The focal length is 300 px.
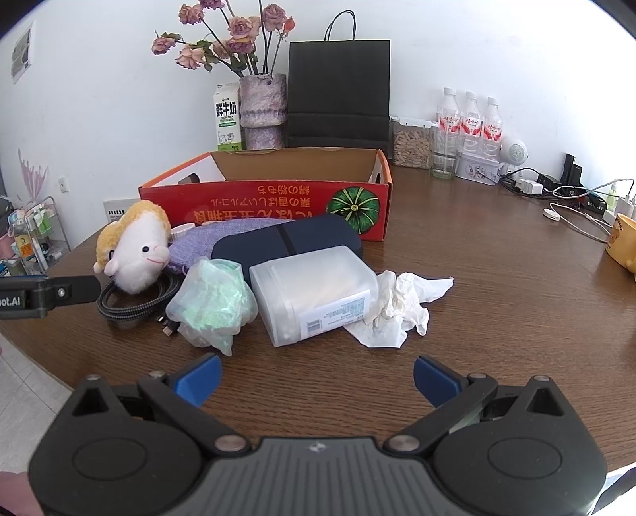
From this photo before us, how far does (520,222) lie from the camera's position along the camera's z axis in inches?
16.38

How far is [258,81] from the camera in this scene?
1.963 ft

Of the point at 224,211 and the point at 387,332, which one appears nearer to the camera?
the point at 387,332

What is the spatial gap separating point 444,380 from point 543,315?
0.219 metres

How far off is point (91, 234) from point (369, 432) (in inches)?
66.43

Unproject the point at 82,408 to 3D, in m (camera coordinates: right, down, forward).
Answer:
(-0.068, 0.035, 0.059)

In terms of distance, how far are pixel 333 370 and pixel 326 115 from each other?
64.6 cm

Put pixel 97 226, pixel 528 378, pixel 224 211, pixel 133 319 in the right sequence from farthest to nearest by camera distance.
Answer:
pixel 97 226 > pixel 224 211 > pixel 133 319 > pixel 528 378

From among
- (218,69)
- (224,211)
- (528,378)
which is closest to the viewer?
(528,378)

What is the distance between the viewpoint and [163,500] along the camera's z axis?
0.035m

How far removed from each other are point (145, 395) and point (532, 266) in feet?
1.307

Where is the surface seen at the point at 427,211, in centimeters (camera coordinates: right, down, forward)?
(16.9, -11.7, 42.8)

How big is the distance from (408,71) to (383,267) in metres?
0.649

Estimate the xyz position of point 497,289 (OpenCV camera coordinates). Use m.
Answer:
(0.184, 0.003, 0.264)

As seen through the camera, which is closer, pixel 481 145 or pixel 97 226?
pixel 481 145

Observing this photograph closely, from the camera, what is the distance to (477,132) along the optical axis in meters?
0.607

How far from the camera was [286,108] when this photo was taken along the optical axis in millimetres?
675

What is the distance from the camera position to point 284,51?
62.4 centimetres

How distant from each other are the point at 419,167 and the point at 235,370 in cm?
66.2

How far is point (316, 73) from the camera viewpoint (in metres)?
0.579

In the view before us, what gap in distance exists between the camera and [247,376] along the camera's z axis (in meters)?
0.190

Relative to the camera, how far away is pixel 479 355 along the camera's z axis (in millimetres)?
199

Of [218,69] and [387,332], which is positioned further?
[218,69]
